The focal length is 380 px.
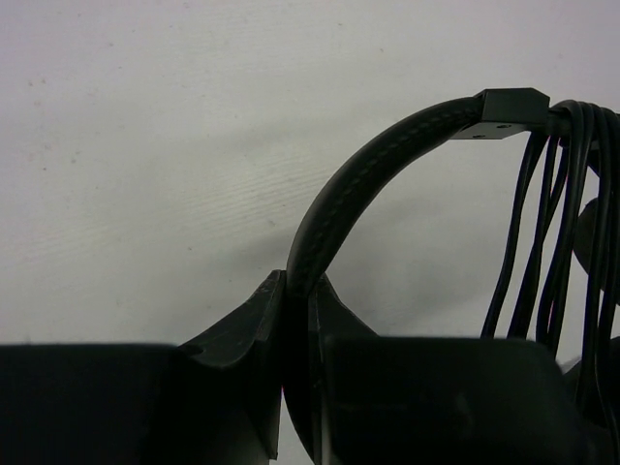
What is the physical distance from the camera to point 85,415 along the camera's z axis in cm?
3.1

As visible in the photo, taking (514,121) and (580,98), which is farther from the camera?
(580,98)

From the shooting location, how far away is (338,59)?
32.6cm

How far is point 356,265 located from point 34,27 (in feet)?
0.962

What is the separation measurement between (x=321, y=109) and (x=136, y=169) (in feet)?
0.505

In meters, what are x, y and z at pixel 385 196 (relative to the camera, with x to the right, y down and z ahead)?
(0.063, -0.036, 0.328)

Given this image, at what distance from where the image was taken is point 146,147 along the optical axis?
278 millimetres

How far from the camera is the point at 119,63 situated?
277 mm

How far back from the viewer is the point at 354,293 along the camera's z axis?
0.314 metres

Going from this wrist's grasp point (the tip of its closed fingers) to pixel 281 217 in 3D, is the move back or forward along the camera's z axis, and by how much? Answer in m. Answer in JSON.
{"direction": "forward", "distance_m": 0.152}

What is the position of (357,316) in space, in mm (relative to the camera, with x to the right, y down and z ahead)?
(38, 65, 314)

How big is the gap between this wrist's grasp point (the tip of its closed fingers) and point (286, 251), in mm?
152

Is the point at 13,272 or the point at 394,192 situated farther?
the point at 394,192

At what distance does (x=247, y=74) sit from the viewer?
11.92 inches

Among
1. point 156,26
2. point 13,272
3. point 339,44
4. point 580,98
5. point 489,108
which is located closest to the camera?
point 489,108

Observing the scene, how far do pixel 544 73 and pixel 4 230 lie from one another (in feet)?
1.631

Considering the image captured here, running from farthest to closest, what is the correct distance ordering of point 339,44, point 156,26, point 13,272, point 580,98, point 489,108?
point 580,98 → point 339,44 → point 156,26 → point 13,272 → point 489,108

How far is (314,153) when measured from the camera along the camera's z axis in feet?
1.028

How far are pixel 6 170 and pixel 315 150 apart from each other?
0.219m

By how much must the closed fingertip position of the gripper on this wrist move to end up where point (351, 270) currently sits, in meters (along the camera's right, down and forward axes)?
(0.038, 0.011, 0.165)

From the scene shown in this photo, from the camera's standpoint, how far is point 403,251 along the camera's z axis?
1.080 ft

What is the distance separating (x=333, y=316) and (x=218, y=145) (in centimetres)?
22.9

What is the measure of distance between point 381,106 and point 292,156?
0.314 ft

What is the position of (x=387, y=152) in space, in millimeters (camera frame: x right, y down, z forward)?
(23, -26, 115)

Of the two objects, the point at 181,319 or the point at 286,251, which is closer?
the point at 181,319

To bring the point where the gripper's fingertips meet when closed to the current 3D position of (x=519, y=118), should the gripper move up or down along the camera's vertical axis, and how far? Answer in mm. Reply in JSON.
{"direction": "up", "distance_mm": 55}

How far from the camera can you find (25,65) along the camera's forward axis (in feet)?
0.852
